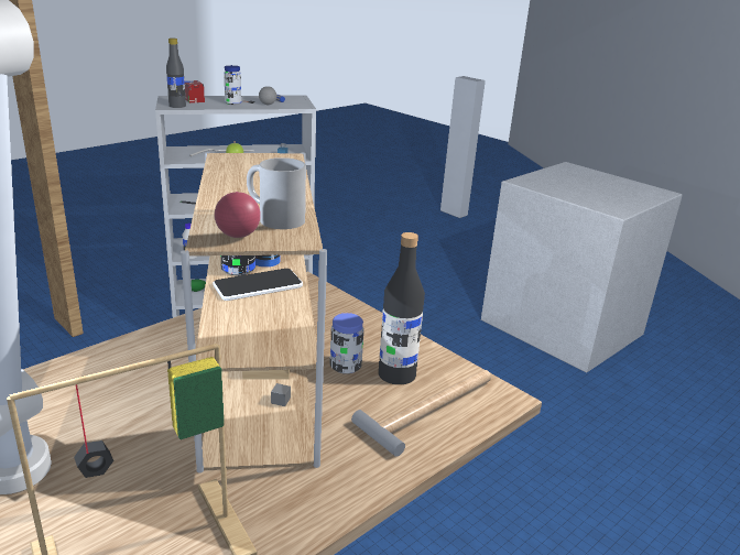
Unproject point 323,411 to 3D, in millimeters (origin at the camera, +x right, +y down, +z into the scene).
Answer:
(-86, 246, 1240)

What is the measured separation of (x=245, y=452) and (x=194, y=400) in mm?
315

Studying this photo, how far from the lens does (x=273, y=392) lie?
48.30 inches

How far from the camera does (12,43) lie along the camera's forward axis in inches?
27.91

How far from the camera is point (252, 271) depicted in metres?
1.295

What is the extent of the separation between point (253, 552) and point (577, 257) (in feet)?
6.818

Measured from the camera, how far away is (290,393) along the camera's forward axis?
4.103 feet

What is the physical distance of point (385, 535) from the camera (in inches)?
78.40

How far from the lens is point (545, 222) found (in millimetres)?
2772

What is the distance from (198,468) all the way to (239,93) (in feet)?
5.597

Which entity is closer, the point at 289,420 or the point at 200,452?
the point at 200,452

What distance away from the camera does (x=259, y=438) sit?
1151 mm

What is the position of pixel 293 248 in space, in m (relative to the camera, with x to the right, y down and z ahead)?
(-0.107, -0.041, 0.940)

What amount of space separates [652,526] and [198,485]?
1.603 m

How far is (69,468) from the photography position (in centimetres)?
106.5

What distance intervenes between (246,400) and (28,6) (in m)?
1.798

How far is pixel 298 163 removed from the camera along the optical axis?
1011mm

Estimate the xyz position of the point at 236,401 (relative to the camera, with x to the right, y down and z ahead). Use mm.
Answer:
(-247, 229, 1239)

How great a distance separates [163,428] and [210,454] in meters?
0.116
